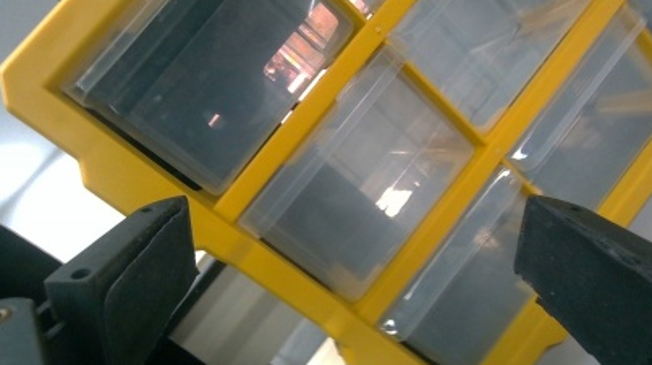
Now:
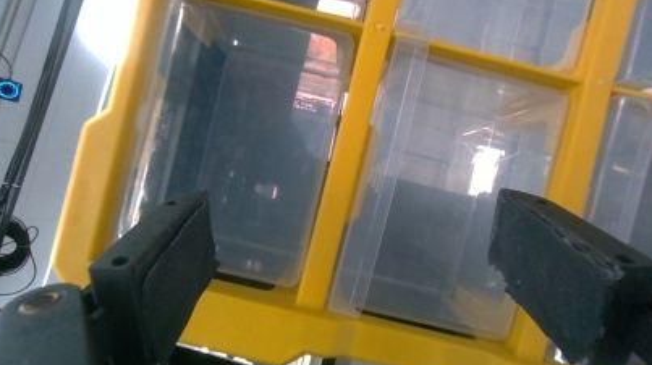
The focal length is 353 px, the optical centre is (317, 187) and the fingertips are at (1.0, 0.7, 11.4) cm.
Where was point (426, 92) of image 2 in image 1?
[385, 103]
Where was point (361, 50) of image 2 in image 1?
[354, 41]
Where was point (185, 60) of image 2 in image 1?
out of view
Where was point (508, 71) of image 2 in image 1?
[450, 116]
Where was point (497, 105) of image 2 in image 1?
[429, 138]
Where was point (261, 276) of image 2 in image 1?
[191, 177]
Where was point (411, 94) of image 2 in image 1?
[372, 96]
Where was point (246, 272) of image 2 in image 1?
[179, 168]
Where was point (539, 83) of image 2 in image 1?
[463, 134]
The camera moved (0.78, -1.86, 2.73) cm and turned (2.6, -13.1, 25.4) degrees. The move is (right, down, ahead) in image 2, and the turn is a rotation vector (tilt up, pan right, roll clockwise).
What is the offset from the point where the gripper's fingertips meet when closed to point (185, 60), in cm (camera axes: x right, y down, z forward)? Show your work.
Match in image 1: out of view, so can't triangulate
Estimated depth ≈ 15.0 cm
Right of the camera = (x - centre x) × depth / focal length = (185 - 317) × 15.0 / 353 = -5.6 cm
Down from the camera = (y - centre y) × depth / focal length = (60 - 187) × 15.0 / 353 = -5.4 cm
Offset = (right, down, depth) - fingertips = (-5.6, -5.4, 15.0) - (1.0, 0.7, 11.4) = (-6.6, -6.1, 3.6) cm
Is that point where the fingertips would close? no
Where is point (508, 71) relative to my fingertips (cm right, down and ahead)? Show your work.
Match in image 1: (450, 116)
Lens distortion: small
Corrected for the turn = (450, 116) rotated by (-2.6, 13.1, -25.4) degrees = (501, 52)
Parallax in y = 52 - 71 = -19 px
Pixels from centre = 52 - 187 = -135 px
Depth = (focal length × move down - pixels from centre × move ahead) / parallax = (353 × (-1.86) - (-135) × 2.73) / (-19) = (-656.58 - (-368.55)) / (-19) = -288.03 / (-19) = 15.2 cm
Right of the camera = (x - centre x) × depth / focal length = (508 - 317) × 15.2 / 353 = 8.2 cm
Down from the camera = (y - centre y) × depth / focal length = (71 - 187) × 15.2 / 353 = -5.0 cm
Offset = (right, down, depth) - fingertips = (8.2, -5.0, 15.2) - (1.0, 0.7, 11.4) = (7.2, -5.7, 3.8) cm
Is that point where the fingertips would close? no
